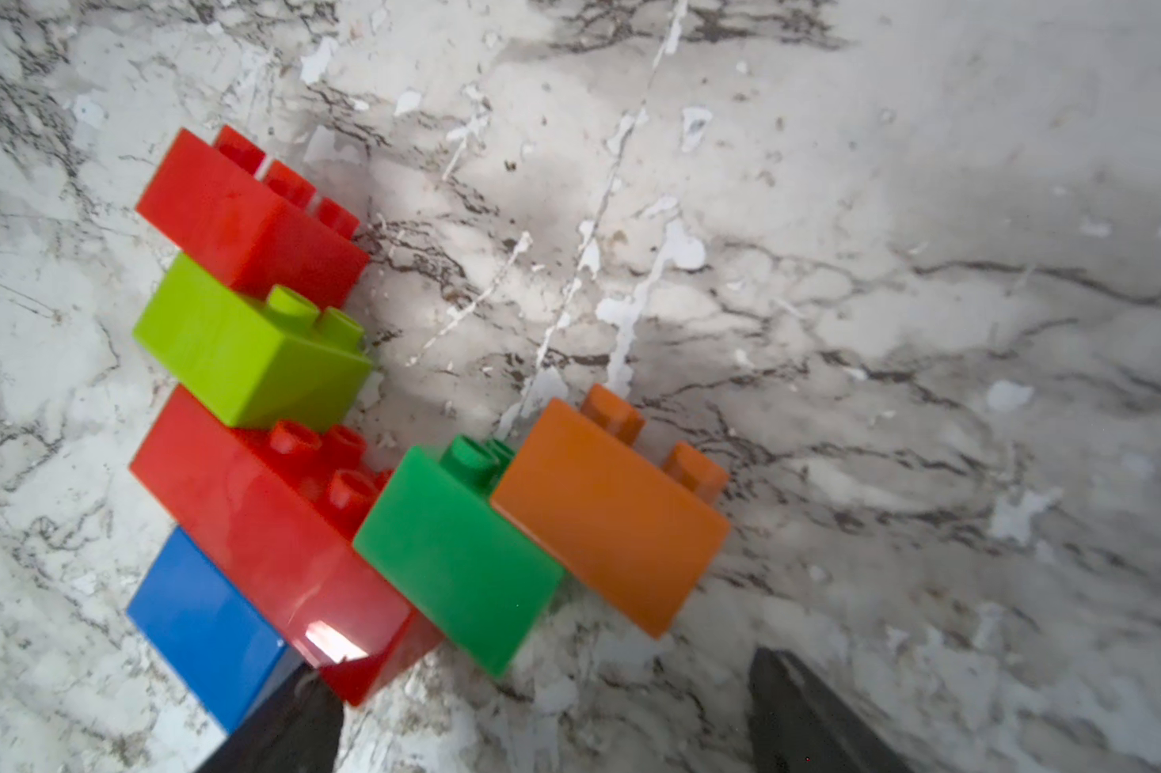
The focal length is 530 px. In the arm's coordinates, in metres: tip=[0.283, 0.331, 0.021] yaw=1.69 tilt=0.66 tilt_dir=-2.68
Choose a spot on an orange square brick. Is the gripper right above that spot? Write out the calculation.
Orange square brick: at (607, 514)
Going straight down, the gripper lands at: (554, 663)
Error right in the image ≈ 0.015 m
Error up in the image ≈ 0.029 m
Image right, in the arm's axes = (cos(yaw), sin(yaw)) = (cos(1.69), sin(1.69)) = (-0.119, 0.993)
Image up, in the arm's axes = (-sin(yaw), cos(yaw)) = (-0.993, -0.119)
Move = error right × image right + error up × image up = 0.015 × (-0.119, 0.993) + 0.029 × (-0.993, -0.119) = (-0.031, 0.011) m
Target = tip + move = (0.283, 0.331) + (-0.031, 0.011) = (0.252, 0.342) m
Distance to move = √((-0.031)² + 0.011²) = 0.033 m
Lined up (within 0.02 m)? 0.033 ≥ 0.02, so no
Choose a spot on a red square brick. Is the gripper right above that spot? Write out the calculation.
Red square brick: at (247, 217)
Going straight down, the gripper lands at: (554, 663)
Error right in the image ≈ -0.053 m
Error up in the image ≈ 0.079 m
Image right, in the arm's axes = (cos(yaw), sin(yaw)) = (cos(1.69), sin(1.69)) = (-0.119, 0.993)
Image up, in the arm's axes = (-sin(yaw), cos(yaw)) = (-0.993, -0.119)
Move = error right × image right + error up × image up = -0.053 × (-0.119, 0.993) + 0.079 × (-0.993, -0.119) = (-0.072, -0.062) m
Target = tip + move = (0.283, 0.331) + (-0.072, -0.062) = (0.211, 0.269) m
Distance to move = √((-0.072)² + (-0.062)²) = 0.095 m
Lined up (within 0.02 m)? 0.095 ≥ 0.02, so no
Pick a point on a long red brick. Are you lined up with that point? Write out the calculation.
Long red brick: at (279, 524)
Going straight down, the gripper lands at: (554, 663)
Error right in the image ≈ -0.041 m
Error up in the image ≈ 0.026 m
Image right, in the arm's axes = (cos(yaw), sin(yaw)) = (cos(1.69), sin(1.69)) = (-0.119, 0.993)
Image up, in the arm's axes = (-sin(yaw), cos(yaw)) = (-0.993, -0.119)
Move = error right × image right + error up × image up = -0.041 × (-0.119, 0.993) + 0.026 × (-0.993, -0.119) = (-0.021, -0.044) m
Target = tip + move = (0.283, 0.331) + (-0.021, -0.044) = (0.262, 0.287) m
Distance to move = √((-0.021)² + (-0.044)²) = 0.049 m
Lined up (within 0.02 m)? 0.049 ≥ 0.02, so no
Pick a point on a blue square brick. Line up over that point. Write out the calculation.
Blue square brick: at (207, 621)
Going straight down, the gripper lands at: (554, 663)
Error right in the image ≈ -0.056 m
Error up in the image ≈ 0.011 m
Image right, in the arm's axes = (cos(yaw), sin(yaw)) = (cos(1.69), sin(1.69)) = (-0.119, 0.993)
Image up, in the arm's axes = (-sin(yaw), cos(yaw)) = (-0.993, -0.119)
Move = error right × image right + error up × image up = -0.056 × (-0.119, 0.993) + 0.011 × (-0.993, -0.119) = (-0.004, -0.057) m
Target = tip + move = (0.283, 0.331) + (-0.004, -0.057) = (0.279, 0.274) m
Distance to move = √((-0.004)² + (-0.057)²) = 0.057 m
Already lined up (within 0.02 m)? 0.057 ≥ 0.02, so no
